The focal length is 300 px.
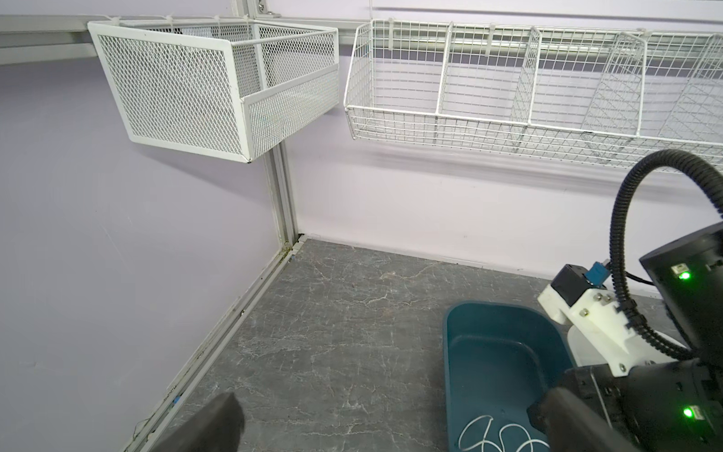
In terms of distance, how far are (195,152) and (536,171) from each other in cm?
52.5

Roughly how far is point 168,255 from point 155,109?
0.662ft

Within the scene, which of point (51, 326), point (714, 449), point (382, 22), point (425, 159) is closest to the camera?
point (714, 449)

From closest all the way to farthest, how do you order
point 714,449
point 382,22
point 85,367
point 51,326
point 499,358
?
point 714,449, point 51,326, point 85,367, point 499,358, point 382,22

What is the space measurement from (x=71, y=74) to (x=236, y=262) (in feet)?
1.105

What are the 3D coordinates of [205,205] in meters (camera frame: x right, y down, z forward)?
(-0.242, -0.029, 0.505)

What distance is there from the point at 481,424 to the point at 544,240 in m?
0.368

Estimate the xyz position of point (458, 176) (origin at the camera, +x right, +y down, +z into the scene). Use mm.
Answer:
(189, -89, 576)

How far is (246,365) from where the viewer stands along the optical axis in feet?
1.481

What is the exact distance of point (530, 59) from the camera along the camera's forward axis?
0.409 m

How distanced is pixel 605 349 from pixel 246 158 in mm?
358

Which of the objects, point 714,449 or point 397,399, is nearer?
point 714,449

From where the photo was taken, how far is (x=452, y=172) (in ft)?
1.889

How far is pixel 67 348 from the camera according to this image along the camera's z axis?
1.113 ft

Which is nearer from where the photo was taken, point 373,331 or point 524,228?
point 373,331

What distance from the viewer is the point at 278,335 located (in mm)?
493

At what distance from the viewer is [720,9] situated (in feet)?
1.175

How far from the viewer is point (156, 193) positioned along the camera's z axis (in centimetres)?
42.0

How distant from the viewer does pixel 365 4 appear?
1.587 feet

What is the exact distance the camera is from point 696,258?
151 millimetres

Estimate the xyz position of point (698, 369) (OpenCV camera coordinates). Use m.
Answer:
(0.204, 0.081, 0.164)

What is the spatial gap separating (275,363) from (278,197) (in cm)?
33.8

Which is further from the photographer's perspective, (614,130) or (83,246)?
(614,130)
